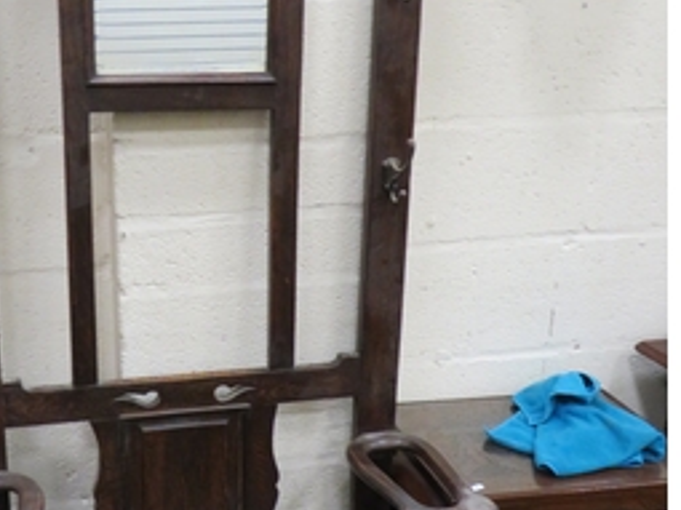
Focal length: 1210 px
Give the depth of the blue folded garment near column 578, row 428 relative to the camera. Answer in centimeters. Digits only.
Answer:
195.7
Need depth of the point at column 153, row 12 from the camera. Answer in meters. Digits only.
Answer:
1.722
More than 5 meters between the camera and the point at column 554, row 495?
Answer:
Nope
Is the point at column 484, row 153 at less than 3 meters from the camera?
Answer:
Yep
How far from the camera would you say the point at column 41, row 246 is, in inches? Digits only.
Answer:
74.8
